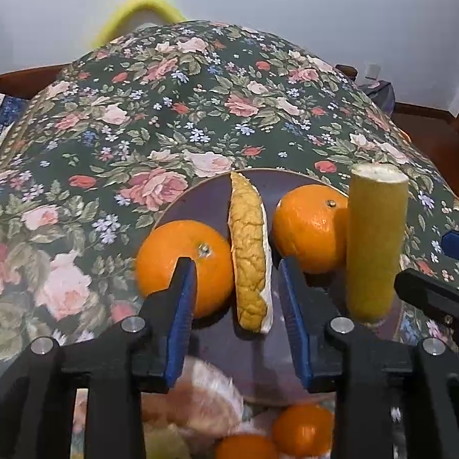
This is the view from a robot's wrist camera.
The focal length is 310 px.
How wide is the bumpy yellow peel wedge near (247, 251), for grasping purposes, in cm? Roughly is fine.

about 2cm

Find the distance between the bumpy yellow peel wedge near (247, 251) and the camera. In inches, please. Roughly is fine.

about 7in

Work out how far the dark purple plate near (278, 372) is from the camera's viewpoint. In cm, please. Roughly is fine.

about 17cm

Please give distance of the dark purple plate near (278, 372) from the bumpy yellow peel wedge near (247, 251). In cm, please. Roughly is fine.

about 8cm

